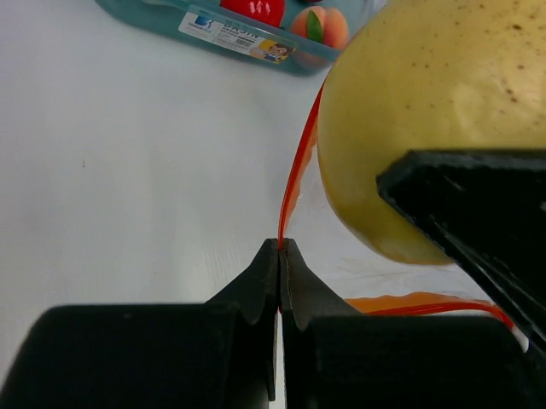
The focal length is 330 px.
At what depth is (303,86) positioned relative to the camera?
0.449 meters

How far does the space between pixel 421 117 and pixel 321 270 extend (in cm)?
32.1

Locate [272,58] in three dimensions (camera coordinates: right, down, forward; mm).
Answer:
(-6, -174, 393)

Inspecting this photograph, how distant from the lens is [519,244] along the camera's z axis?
2.55 inches

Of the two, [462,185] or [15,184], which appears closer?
[462,185]

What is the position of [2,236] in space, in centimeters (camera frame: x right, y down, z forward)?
(-21.2, 2.4, 25.5)

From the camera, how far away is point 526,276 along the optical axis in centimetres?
6.7

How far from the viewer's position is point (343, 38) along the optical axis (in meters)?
0.405

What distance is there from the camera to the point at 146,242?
1.003ft

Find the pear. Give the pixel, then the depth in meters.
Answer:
[426,128], 0.079 meters

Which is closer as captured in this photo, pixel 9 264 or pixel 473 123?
pixel 473 123

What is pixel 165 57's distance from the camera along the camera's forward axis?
1.175 ft

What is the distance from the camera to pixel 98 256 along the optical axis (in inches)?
11.16

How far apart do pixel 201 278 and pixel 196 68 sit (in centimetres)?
23.2

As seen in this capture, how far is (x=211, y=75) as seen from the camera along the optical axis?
1.254ft

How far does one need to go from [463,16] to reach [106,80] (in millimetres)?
331

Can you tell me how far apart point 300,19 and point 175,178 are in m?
0.248

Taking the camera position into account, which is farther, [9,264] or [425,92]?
[9,264]
